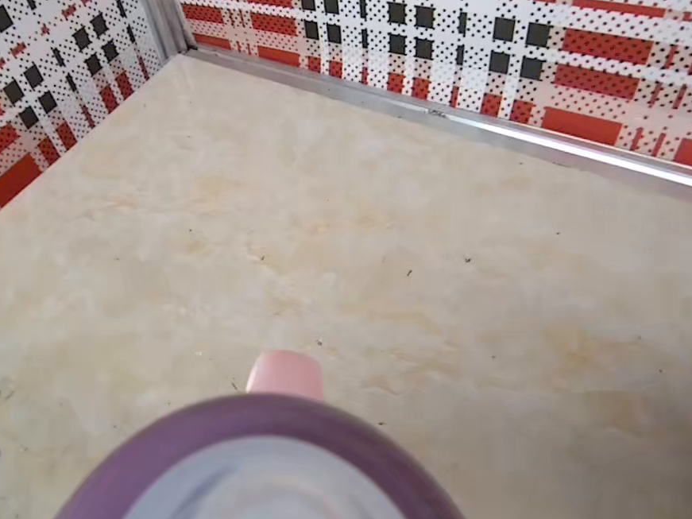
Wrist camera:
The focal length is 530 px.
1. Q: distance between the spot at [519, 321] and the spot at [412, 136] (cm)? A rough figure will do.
I'd say 22 centimetres.
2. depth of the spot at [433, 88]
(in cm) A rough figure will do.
62 centimetres.
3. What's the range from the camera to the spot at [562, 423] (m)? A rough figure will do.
I'd estimate 0.38 metres.
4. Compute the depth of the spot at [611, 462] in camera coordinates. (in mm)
Its depth is about 367 millimetres.
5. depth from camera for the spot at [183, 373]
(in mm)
The spot at [183, 373] sits about 414 millimetres away.
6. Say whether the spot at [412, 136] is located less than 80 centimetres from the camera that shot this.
yes
